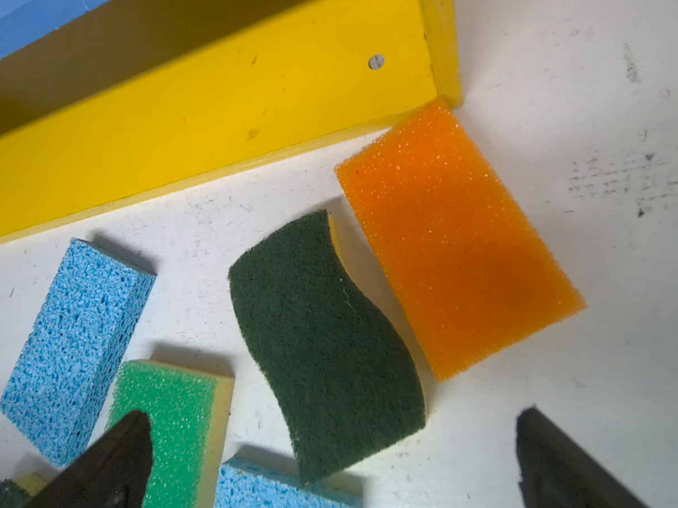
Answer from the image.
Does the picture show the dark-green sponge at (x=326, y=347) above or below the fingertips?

Above.

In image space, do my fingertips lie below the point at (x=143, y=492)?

No.

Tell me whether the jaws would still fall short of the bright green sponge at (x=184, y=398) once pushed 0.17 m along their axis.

No.

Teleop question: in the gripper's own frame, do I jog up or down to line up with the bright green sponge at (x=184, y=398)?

Down.

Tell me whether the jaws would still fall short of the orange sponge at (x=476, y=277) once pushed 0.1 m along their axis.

No.

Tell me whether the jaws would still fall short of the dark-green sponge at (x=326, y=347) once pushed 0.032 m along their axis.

Yes.

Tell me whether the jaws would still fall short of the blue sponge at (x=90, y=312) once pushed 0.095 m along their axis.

Yes.

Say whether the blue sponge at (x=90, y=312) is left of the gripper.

Yes.

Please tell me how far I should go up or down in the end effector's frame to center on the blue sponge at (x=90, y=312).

0.084 m down.

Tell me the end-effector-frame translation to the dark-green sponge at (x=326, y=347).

0.002 m to the left, then 0.048 m down, then 0.072 m forward.

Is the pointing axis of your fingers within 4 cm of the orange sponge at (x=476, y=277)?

No.

